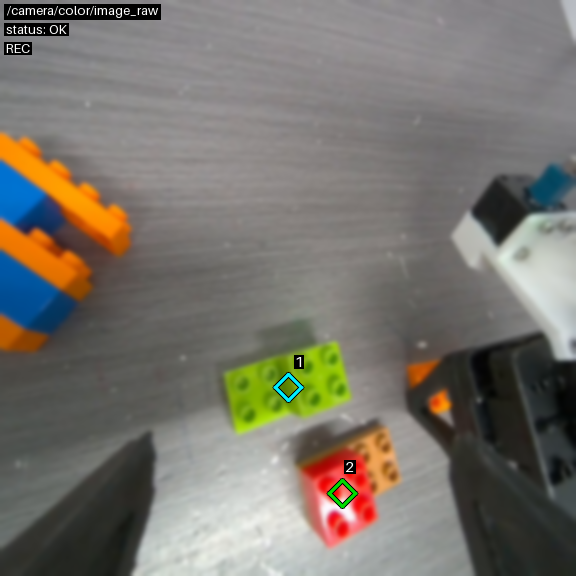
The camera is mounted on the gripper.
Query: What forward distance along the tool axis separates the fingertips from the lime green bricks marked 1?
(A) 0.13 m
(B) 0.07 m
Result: B
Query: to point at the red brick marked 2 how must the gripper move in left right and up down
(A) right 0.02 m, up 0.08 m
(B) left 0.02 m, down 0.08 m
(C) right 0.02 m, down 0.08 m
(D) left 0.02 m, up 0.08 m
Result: C
